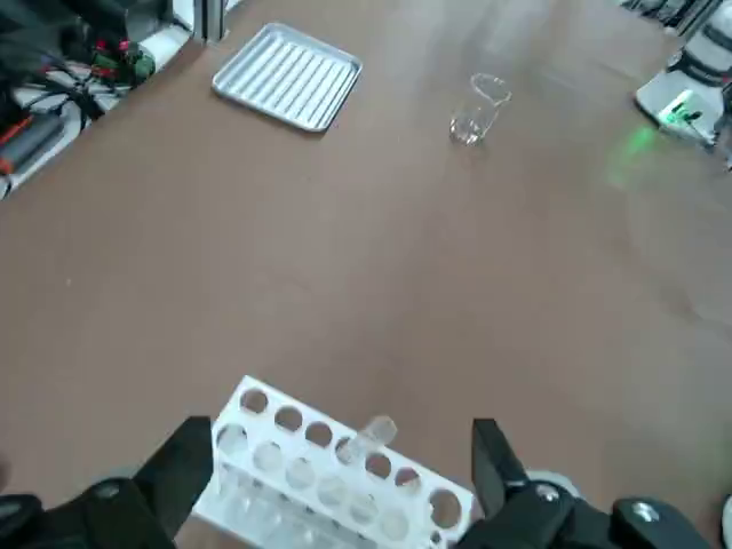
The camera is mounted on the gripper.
the test tube rack seen at column 333, row 482 or the point at column 396, row 303 nearer to camera
Answer in a sentence. -> The test tube rack seen at column 333, row 482 sits closer.
Which is further off, the point at column 384, row 414 or the point at column 260, row 231? Tell me briefly. -> Probably the point at column 260, row 231.
The point at column 435, row 177: more than 1200 mm from the lens or not? Answer yes or no. -> no
Hey, which is nearer the camera, the point at column 541, row 437 or the point at column 30, row 280? Tell me briefly. -> The point at column 30, row 280, I think.
From this vantage point, how far off is the point at column 613, row 316? Answer in a sentence. -> I'd estimate 693 mm.
